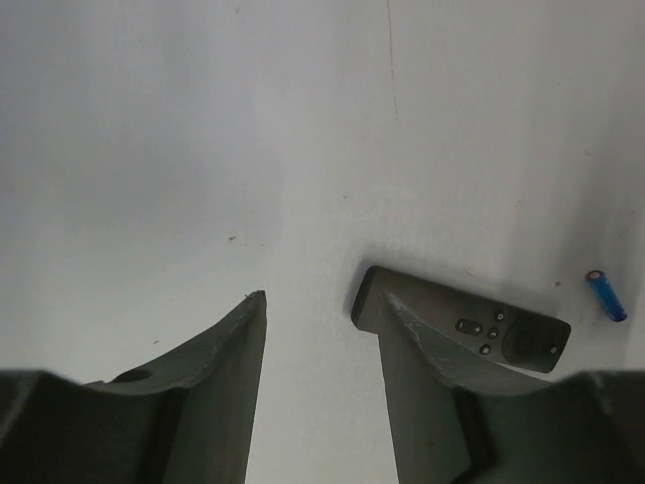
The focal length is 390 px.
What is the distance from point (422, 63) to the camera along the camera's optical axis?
21.0 cm

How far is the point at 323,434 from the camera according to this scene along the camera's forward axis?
248mm

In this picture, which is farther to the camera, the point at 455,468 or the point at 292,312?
the point at 292,312

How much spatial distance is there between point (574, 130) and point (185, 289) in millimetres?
249

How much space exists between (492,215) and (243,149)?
15.3 centimetres

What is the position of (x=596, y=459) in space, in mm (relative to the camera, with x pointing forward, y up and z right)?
(35, -19, 24)

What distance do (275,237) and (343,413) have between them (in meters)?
0.122

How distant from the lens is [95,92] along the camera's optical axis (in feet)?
0.590

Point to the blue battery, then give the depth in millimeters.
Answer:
(606, 295), 267 millimeters

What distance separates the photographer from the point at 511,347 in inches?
9.82

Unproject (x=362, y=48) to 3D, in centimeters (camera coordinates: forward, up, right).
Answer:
(20.2, 10.1, 1.9)

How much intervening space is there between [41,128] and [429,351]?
0.194 meters

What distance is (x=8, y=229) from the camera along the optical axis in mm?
184

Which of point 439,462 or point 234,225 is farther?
point 234,225

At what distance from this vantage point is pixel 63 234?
190mm

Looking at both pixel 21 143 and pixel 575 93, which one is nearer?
pixel 21 143

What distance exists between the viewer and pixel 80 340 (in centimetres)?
20.2

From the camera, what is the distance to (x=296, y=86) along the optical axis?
0.199m
